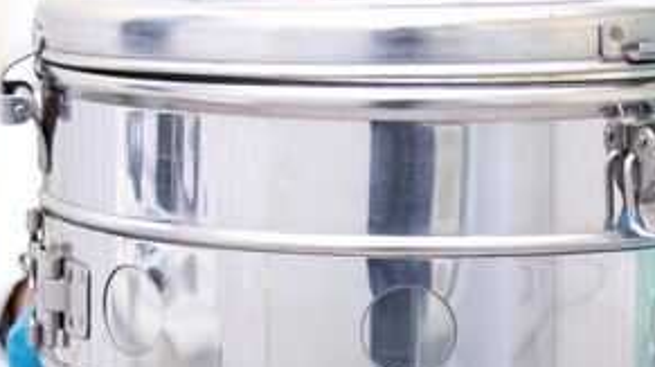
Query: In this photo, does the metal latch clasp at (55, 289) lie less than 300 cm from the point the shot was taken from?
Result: Yep.
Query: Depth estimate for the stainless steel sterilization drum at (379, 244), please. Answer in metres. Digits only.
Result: 1.011
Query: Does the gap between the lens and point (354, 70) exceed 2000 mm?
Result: Nope.
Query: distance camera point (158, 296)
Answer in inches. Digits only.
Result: 41.3
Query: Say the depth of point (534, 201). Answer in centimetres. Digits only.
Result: 101.9
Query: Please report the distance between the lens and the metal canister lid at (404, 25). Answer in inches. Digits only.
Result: 39.1
